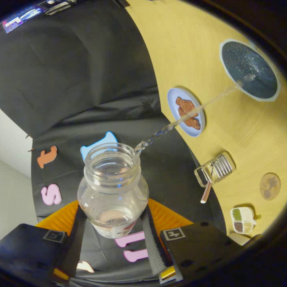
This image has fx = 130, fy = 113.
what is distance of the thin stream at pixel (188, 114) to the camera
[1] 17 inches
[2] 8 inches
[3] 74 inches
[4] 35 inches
1

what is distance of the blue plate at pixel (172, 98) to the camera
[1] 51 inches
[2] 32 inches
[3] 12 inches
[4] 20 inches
4

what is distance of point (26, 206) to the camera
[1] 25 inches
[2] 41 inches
2

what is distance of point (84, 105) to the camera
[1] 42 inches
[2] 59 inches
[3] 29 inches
1

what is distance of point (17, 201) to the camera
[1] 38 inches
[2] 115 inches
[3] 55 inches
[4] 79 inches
1

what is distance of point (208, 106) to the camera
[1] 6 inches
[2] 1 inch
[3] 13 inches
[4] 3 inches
3

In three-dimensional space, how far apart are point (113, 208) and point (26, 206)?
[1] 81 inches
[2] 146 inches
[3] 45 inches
1

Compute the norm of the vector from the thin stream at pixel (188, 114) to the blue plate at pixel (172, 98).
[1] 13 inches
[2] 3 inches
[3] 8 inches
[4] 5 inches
4

